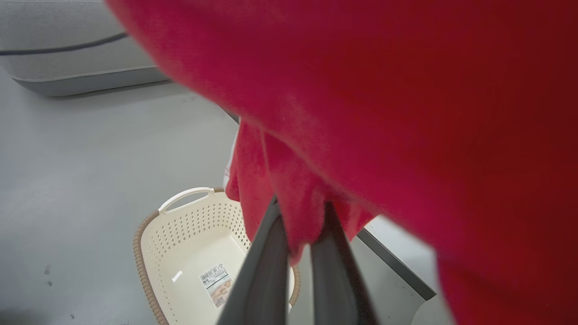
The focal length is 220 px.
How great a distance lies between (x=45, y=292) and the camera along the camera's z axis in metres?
0.403

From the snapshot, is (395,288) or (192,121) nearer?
(395,288)

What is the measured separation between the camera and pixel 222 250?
0.551m

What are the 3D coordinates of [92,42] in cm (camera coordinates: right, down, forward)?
(-62.3, -37.8, 67.7)

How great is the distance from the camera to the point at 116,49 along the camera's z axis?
2.427 ft

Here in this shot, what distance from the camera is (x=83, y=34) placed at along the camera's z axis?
25.51 inches

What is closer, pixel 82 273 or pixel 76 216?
pixel 82 273

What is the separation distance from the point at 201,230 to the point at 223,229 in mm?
54

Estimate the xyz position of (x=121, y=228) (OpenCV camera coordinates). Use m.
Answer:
(-0.406, 0.162, 0.531)

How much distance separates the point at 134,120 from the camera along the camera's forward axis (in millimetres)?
800

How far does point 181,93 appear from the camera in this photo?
3.304 ft

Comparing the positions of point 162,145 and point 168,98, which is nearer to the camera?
point 162,145

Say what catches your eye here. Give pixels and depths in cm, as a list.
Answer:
- label (216, 280): 49.9 cm

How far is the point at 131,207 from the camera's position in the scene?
1.879 ft

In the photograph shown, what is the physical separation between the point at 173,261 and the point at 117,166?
0.356 meters

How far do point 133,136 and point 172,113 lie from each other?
18.8cm

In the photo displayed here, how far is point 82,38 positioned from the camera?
65.2 cm

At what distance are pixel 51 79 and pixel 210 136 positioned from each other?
1.620 feet
